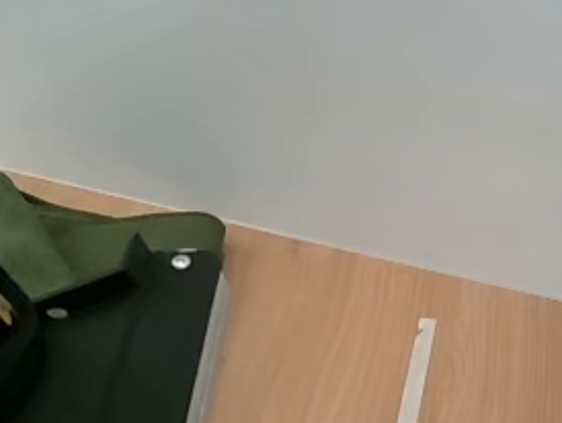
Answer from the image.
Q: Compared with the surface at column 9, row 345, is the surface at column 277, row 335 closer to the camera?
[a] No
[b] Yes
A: a
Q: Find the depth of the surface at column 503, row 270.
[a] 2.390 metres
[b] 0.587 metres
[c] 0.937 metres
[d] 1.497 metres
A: b
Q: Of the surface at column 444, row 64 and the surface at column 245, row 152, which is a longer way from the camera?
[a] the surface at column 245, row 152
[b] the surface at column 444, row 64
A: a
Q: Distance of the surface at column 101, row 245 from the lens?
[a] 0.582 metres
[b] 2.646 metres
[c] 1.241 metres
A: a
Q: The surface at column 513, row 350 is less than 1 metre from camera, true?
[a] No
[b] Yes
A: b
